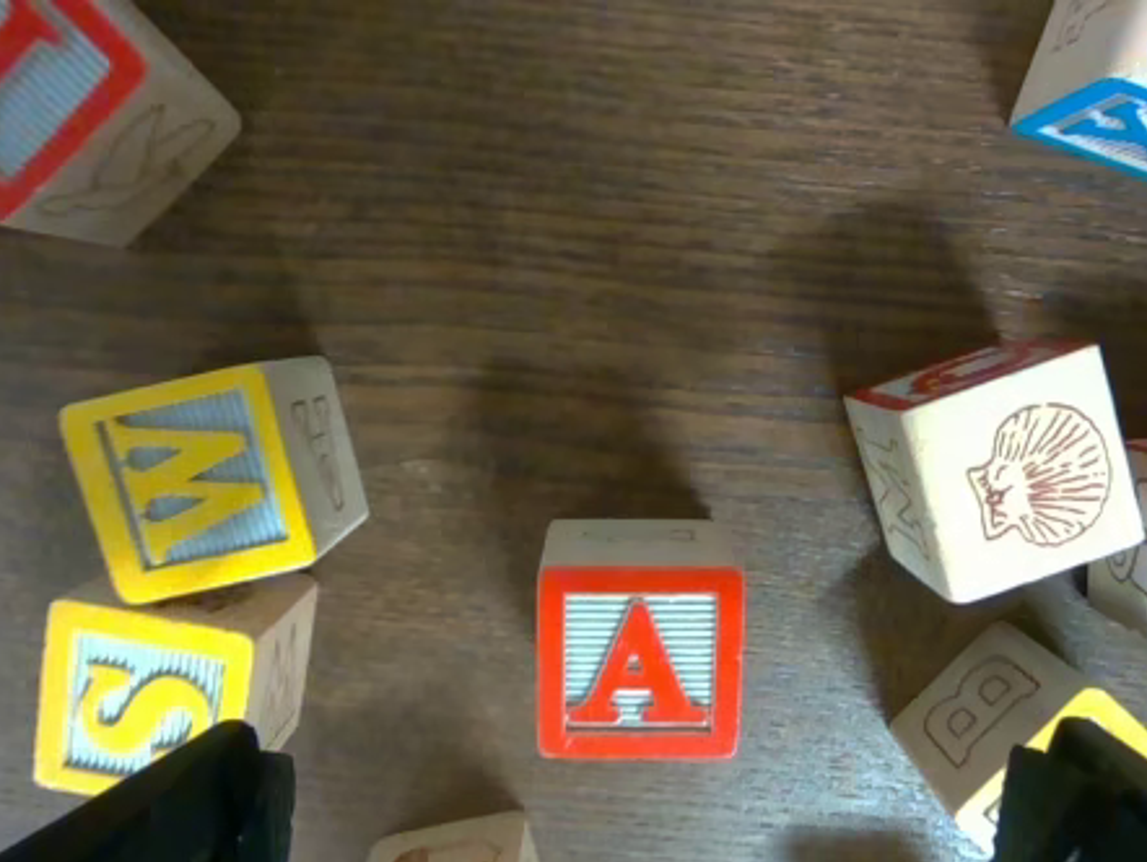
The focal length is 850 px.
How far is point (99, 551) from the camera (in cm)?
15.5
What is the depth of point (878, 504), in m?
0.150
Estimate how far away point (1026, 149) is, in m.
0.143
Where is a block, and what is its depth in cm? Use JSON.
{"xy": [211, 455], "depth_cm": 11.9}
